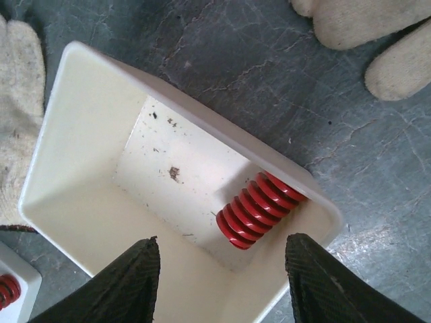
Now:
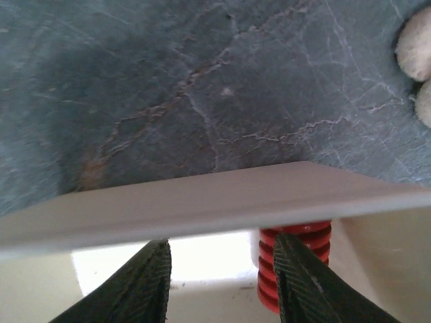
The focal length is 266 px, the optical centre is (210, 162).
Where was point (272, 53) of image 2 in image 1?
[209, 31]
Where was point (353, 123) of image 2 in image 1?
[276, 62]
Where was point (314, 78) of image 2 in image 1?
[240, 38]
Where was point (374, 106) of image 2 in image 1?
[288, 46]
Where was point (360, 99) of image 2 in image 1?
[276, 43]
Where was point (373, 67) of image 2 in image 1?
[280, 18]
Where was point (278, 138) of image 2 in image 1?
[226, 87]
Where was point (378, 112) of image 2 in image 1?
[293, 49]
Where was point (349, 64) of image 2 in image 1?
[262, 21]
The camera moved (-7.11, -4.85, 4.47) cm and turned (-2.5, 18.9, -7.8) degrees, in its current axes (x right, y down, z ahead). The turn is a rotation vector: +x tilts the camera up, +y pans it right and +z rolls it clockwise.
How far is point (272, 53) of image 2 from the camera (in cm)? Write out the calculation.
Same point in image 1: (209, 31)
Lens distortion: small
Corrected for the turn = (209, 31) rotated by (2.5, -18.9, 7.8) degrees = (138, 5)
Shift in x = 138 - 272 = -134 px
Pixels from centre = 138 - 210 = -72 px
Depth = (focal length · move right - pixels from centre · move ahead) / shift = (266 · (-7.11) - (-72) · 4.47) / (-134) = (-1891.26 - (-321.84)) / (-134) = -1569.42 / (-134) = 11.7 cm
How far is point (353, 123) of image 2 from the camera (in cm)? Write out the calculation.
Same point in image 1: (276, 62)
Lens distortion: small
Corrected for the turn = (276, 62) rotated by (2.5, -18.9, 7.8) degrees = (201, 56)
Shift in x = 201 - 353 = -152 px
Pixels from centre = 201 - 210 = -9 px
Depth = (focal length · move right - pixels from centre · move ahead) / shift = (266 · (-7.11) - (-9) · 4.47) / (-152) = (-1891.26 - (-40.23)) / (-152) = -1851.03 / (-152) = 12.2 cm
